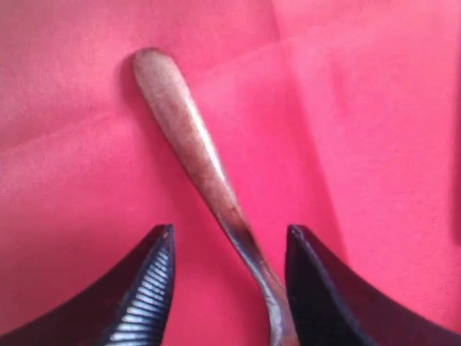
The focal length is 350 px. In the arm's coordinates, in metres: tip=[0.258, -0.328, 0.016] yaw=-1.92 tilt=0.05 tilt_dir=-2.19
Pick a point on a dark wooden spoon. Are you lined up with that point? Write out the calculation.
Dark wooden spoon: pixel (191, 144)
Going straight down, the gripper lands at: (231, 224)
Gap right in the image: about -0.014 m
Gap up in the image: about 0.032 m
Image right, in the arm's axes = (cos(yaw), sin(yaw)) = (cos(-1.92), sin(-1.92)) = (-0.342, -0.940)
Image up, in the arm's axes = (-sin(yaw), cos(yaw)) = (0.940, -0.342)
Move = gap right * image right + gap up * image up = -0.014 * (-0.342, -0.940) + 0.032 * (0.940, -0.342) = (0.035, 0.002) m
New position = tip + move = (0.258, -0.328) + (0.035, 0.002) = (0.293, -0.326) m
Length of the move = sqrt(0.035^2 + 0.002^2) = 0.035 m
Lined up (within 0.02 m)? 0.035 >= 0.02, so no
